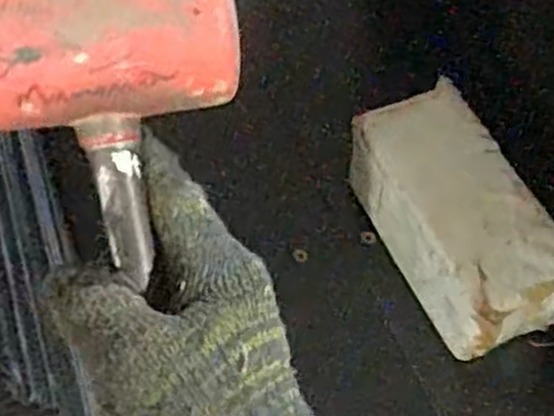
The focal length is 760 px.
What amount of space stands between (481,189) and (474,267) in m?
0.076

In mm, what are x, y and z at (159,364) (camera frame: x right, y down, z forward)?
(-42, 57, 283)

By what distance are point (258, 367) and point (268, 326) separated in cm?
1.8

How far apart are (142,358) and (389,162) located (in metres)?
0.368

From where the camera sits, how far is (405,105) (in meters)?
0.644

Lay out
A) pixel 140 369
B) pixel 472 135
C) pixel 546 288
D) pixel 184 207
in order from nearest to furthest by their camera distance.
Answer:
pixel 140 369
pixel 184 207
pixel 546 288
pixel 472 135

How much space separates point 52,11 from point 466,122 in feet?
1.384

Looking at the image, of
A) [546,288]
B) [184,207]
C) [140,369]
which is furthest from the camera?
[546,288]

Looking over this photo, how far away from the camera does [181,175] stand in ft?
1.079

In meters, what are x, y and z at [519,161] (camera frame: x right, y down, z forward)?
(0.235, -0.046, 0.720)

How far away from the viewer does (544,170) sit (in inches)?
27.51

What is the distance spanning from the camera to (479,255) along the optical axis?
1.796ft

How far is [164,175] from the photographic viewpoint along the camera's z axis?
32.5 centimetres

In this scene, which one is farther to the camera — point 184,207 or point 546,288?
point 546,288

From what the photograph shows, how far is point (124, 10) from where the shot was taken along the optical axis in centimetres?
28.8

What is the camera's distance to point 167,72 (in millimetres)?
297

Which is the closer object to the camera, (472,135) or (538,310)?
(538,310)

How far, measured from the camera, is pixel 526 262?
1.762 ft

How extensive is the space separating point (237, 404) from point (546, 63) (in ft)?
1.677

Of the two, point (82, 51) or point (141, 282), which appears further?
point (141, 282)

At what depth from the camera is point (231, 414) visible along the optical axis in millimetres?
287

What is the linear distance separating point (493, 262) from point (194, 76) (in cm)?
31.6

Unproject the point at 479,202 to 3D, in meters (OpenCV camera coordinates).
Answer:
(0.156, -0.005, 0.578)
